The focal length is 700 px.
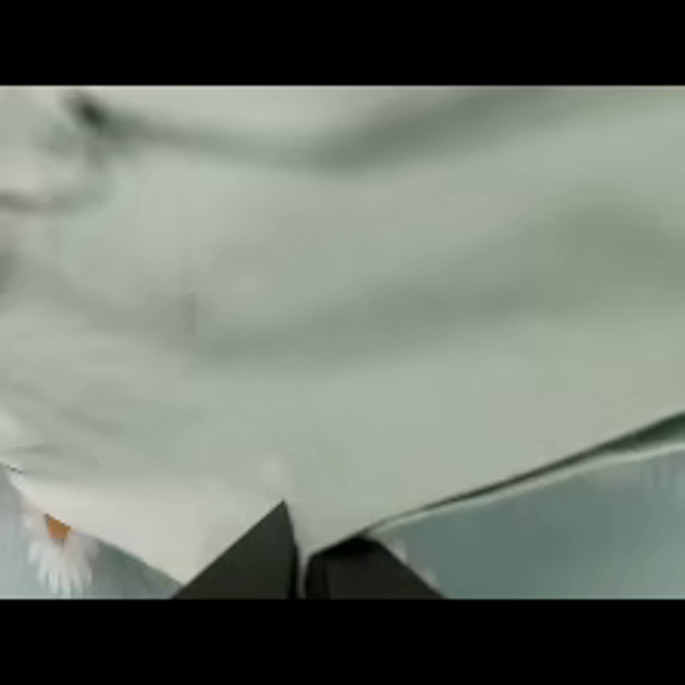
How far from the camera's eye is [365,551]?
15.3 centimetres

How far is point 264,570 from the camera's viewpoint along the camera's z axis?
143 millimetres
